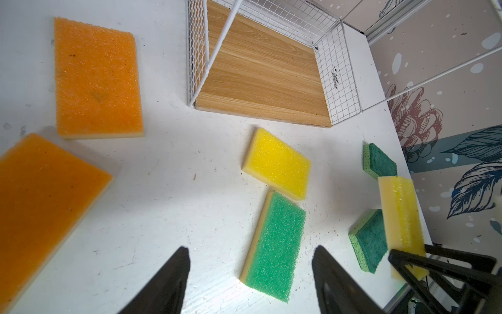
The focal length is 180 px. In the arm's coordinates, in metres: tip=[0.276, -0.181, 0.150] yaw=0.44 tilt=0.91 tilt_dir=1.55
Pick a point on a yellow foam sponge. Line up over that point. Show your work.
Yellow foam sponge: pixel (274, 162)
Where the gripper would land: (188, 234)
Offset right in the image ≈ 0.115 m
Offset up in the image ≈ 0.091 m
Image right, in the arm's axes = (cos(yaw), sin(yaw)) = (cos(0.44), sin(0.44)) = (0.905, 0.426)
Image up, in the arm's axes = (-sin(yaw), cos(yaw)) = (-0.426, 0.905)
Move = offset right * image right + offset up * image up = 0.115 * (0.905, 0.426) + 0.091 * (-0.426, 0.905) = (0.065, 0.131) m
Goal = tip + move = (0.276, -0.181) + (0.065, 0.131) = (0.341, -0.050) m
Distance to move = sqrt(0.065^2 + 0.131^2) = 0.146 m
Lined up to begin with (within 0.02 m)? 0.146 >= 0.02, so no
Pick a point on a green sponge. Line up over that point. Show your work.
Green sponge: pixel (272, 254)
Where the gripper would land: (188, 234)
Offset right in the image ≈ 0.107 m
Offset up in the image ≈ -0.027 m
Image right, in the arm's axes = (cos(yaw), sin(yaw)) = (cos(0.44), sin(0.44)) = (0.905, 0.426)
Image up, in the arm's axes = (-sin(yaw), cos(yaw)) = (-0.426, 0.905)
Move = offset right * image right + offset up * image up = 0.107 * (0.905, 0.426) + (-0.027) * (-0.426, 0.905) = (0.108, 0.021) m
Goal = tip + move = (0.276, -0.181) + (0.108, 0.021) = (0.384, -0.160) m
Distance to move = sqrt(0.108^2 + 0.021^2) = 0.110 m
Lined up to begin with (within 0.02 m)? 0.110 >= 0.02, so no
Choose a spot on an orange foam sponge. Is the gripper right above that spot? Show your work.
Orange foam sponge: pixel (98, 101)
Where the gripper would land: (188, 234)
Offset right in the image ≈ -0.106 m
Offset up in the image ≈ 0.122 m
Image right, in the arm's axes = (cos(yaw), sin(yaw)) = (cos(0.44), sin(0.44)) = (0.905, 0.426)
Image up, in the arm's axes = (-sin(yaw), cos(yaw)) = (-0.426, 0.905)
Move = offset right * image right + offset up * image up = -0.106 * (0.905, 0.426) + 0.122 * (-0.426, 0.905) = (-0.148, 0.065) m
Goal = tip + move = (0.276, -0.181) + (-0.148, 0.065) = (0.128, -0.116) m
Distance to move = sqrt((-0.148)^2 + 0.065^2) = 0.162 m
Lined up (within 0.02 m)? 0.162 >= 0.02, so no
